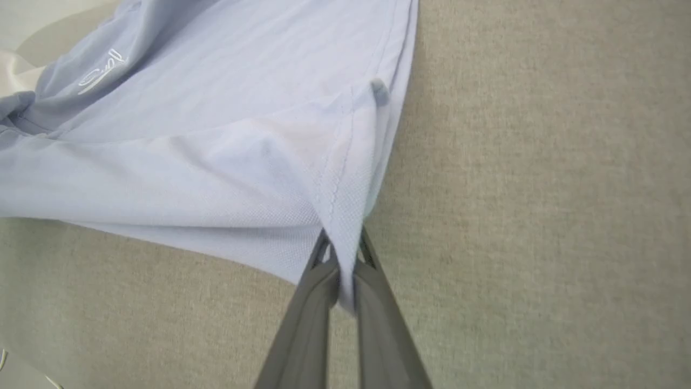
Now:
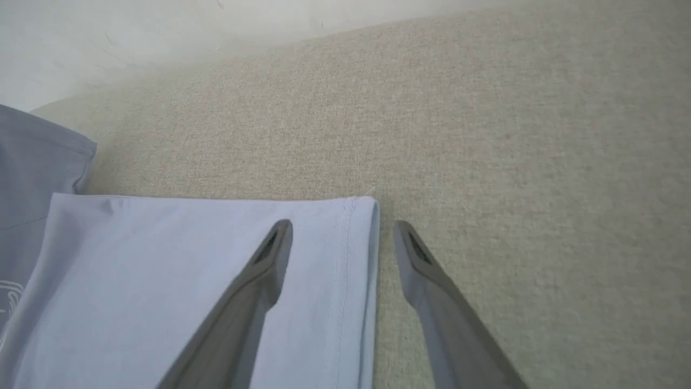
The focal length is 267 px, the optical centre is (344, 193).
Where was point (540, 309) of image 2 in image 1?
[526, 89]
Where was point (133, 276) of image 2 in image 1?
[180, 99]
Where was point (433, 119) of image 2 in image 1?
out of view
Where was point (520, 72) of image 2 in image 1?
out of view
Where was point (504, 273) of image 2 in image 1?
[500, 68]
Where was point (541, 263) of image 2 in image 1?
[529, 61]
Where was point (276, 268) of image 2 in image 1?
on the gripper
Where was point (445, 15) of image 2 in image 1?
out of view
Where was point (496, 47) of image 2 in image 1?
out of view
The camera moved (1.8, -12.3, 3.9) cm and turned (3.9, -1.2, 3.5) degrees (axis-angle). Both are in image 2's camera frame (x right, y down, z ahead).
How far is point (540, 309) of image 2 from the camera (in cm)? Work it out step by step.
Same point in image 1: (526, 89)
Lens distortion: small
Corrected for the turn = (526, 89) rotated by (-3.9, 1.2, -3.5) degrees = (523, 97)
Shift in y = 97 - 309 = -212 px
Pixels from centre = 97 - 193 = -96 px
Depth = (focal length × move down - pixels from centre × move ahead) / shift = (267 × (-12.3) - (-96) × 3.9) / (-212) = (-3284.1 - (-374.4)) / (-212) = -2909.7 / (-212) = 13.7 cm
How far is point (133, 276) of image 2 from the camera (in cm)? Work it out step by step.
Same point in image 1: (180, 99)
Lens distortion: small
Corrected for the turn = (180, 99) rotated by (-3.9, 1.2, -3.5) degrees = (186, 130)
Shift in y = 130 - 276 = -146 px
Pixels from centre = 130 - 193 = -63 px
Depth = (focal length × move down - pixels from centre × move ahead) / shift = (267 × (-12.3) - (-63) × 3.9) / (-146) = (-3284.1 - (-245.7)) / (-146) = -3038.4 / (-146) = 20.8 cm
